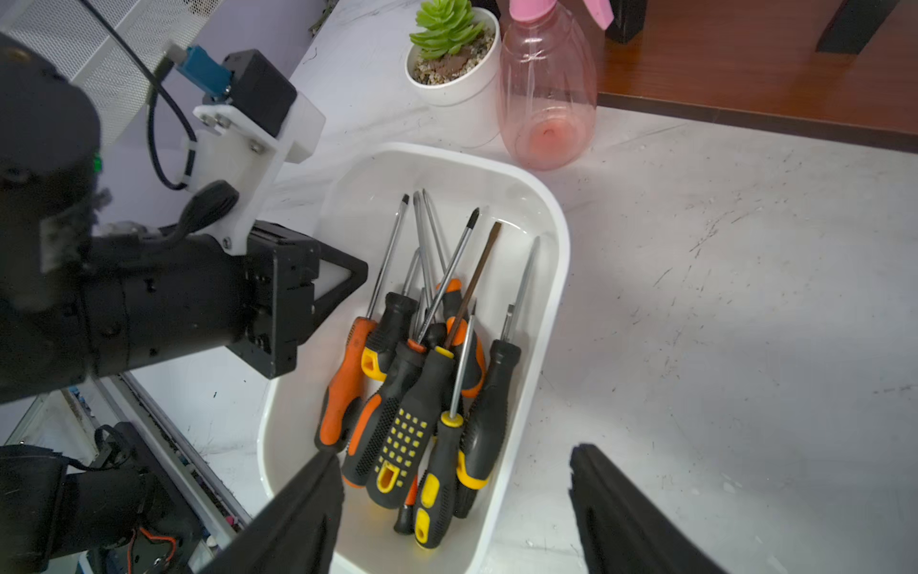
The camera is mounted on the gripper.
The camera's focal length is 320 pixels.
To line the gripper up with the screwdrivers at (428, 374), it needs to move 0.018 m to the left.
Moving straight along its axis, the tool tip reaches the level of the screwdrivers at (428, 374) after 0.097 m.
